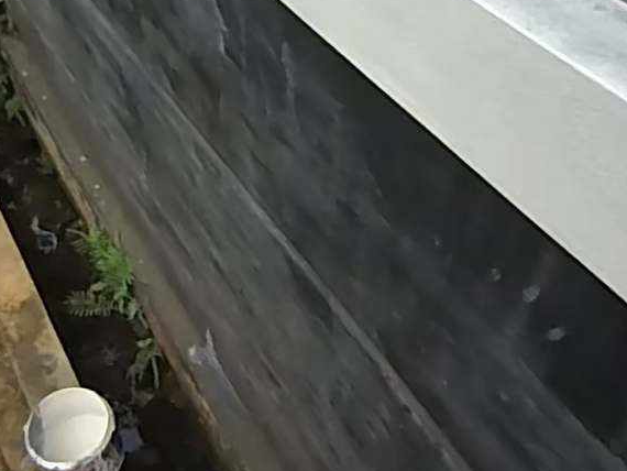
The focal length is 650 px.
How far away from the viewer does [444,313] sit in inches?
25.20

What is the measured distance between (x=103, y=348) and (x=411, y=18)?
6.739ft

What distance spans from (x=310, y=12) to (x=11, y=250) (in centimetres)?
160.8

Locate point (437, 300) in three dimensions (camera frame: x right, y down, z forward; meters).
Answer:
(0.121, 0.065, 0.645)

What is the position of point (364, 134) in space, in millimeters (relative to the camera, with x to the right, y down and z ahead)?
(48, -95, 632)

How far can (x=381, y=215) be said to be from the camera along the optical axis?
0.67 metres

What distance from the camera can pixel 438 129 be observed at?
467mm

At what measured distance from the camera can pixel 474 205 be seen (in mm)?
537

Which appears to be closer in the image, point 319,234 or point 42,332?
point 319,234

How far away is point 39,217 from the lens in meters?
2.69

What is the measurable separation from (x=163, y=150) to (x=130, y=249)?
68.6 cm

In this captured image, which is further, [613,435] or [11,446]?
[11,446]

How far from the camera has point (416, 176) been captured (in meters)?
0.58

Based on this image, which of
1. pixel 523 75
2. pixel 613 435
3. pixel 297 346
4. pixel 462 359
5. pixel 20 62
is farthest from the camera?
pixel 20 62

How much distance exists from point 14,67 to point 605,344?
2.67m

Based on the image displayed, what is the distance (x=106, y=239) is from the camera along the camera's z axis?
2.05m

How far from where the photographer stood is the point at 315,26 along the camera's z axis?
0.56 m

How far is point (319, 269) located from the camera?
0.87 meters

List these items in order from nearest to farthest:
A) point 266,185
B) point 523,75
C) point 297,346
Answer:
point 523,75
point 266,185
point 297,346

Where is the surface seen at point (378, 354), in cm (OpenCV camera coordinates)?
(8.2, 15.0, 81.6)

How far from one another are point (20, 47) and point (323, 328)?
2126mm

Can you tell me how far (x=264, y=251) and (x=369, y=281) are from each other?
0.33 metres

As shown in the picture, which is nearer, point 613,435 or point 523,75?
point 523,75
